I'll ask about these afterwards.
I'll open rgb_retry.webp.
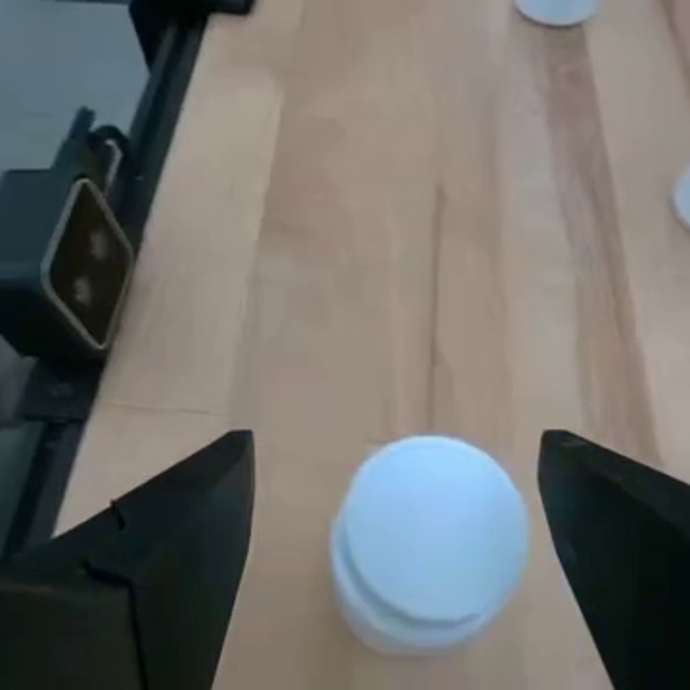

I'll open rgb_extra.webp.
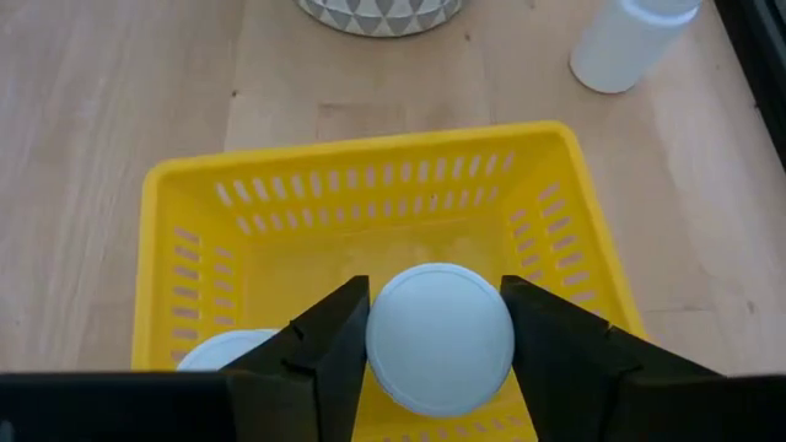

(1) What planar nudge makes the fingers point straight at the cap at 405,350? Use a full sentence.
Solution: Lining up the fingers on the cap at 405,350 means moving them 8mm to the left and 6mm down.
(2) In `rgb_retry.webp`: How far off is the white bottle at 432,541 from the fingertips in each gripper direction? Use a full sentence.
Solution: The displacement from the fingertips to the white bottle at 432,541 in the end-effector frame is 7mm to the right, 20mm down and 2mm forward.
